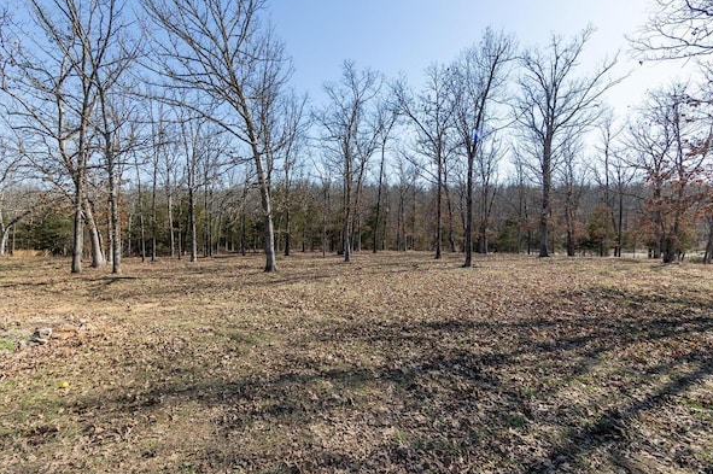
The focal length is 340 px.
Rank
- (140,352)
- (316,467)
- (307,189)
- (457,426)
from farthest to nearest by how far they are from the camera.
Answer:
1. (307,189)
2. (140,352)
3. (457,426)
4. (316,467)

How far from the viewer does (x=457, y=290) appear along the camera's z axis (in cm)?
1044

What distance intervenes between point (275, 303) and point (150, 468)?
248 inches

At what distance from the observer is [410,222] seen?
42.5m

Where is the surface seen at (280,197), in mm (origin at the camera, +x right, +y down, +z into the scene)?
(-3925, -2059, 17540)

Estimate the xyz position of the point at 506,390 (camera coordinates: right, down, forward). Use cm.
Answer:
(200, 205, 447)

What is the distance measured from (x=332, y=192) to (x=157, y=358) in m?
33.1

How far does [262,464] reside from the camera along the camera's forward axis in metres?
3.12

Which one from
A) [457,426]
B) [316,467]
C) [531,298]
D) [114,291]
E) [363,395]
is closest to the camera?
[316,467]

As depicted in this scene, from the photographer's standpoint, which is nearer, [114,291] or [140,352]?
[140,352]

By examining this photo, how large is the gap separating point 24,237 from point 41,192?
31209 millimetres

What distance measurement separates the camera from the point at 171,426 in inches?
147

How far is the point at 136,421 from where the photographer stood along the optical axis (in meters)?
3.81

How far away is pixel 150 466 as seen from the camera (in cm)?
311

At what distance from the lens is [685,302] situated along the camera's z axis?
8.26m

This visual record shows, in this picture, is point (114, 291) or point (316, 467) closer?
point (316, 467)

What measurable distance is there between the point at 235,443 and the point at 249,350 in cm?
256

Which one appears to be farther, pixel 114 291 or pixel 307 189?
pixel 307 189

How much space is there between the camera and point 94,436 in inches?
140

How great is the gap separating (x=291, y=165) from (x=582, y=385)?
27.4 m

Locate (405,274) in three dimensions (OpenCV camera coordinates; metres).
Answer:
(2.06, 1.55, 13.97)

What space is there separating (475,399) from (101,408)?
455cm

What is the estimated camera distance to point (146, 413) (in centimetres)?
398
